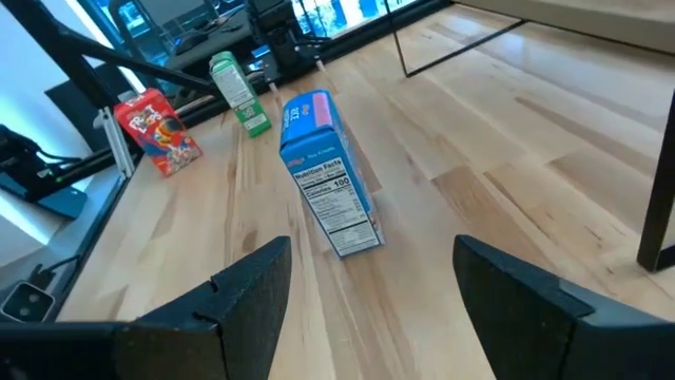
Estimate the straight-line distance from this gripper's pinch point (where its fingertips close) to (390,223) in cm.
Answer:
20.9

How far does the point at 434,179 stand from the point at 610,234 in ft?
0.481

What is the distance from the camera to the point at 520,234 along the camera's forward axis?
257mm

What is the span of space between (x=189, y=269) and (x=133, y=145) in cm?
47.4

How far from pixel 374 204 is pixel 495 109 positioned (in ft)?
0.593

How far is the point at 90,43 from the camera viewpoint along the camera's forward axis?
611mm

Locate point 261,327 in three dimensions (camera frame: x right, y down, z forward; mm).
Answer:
(-19, 32, 79)

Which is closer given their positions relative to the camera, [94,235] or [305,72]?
[94,235]

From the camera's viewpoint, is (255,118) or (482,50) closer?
(482,50)

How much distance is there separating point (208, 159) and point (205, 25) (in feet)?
3.381

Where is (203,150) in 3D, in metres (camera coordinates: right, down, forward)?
(-0.254, -0.071, 0.615)

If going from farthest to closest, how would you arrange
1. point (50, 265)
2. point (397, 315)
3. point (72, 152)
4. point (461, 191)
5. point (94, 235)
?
point (72, 152) > point (94, 235) > point (50, 265) > point (461, 191) > point (397, 315)

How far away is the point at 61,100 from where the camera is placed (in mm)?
2993

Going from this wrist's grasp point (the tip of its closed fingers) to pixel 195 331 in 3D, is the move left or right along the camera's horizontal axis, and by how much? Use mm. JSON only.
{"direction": "left", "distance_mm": 34}

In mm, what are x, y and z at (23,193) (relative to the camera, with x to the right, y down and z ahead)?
(-696, 8, 734)

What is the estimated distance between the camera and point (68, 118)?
9.945 feet

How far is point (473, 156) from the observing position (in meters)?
0.341

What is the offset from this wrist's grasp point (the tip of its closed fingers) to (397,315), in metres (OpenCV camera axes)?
(0.028, 0.072, 0.137)

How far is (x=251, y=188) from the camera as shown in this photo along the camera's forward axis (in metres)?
0.454

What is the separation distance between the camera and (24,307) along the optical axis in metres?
0.367

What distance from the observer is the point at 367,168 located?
391 mm

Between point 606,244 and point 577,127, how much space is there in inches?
5.47

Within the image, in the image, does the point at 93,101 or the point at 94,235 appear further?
the point at 93,101

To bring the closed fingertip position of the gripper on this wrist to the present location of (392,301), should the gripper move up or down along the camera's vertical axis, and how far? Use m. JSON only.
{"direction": "down", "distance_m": 0.065}

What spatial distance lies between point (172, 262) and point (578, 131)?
447 millimetres

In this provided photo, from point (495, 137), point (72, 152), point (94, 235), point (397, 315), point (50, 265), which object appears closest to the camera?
point (397, 315)

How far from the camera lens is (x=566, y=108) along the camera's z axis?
13.49 inches
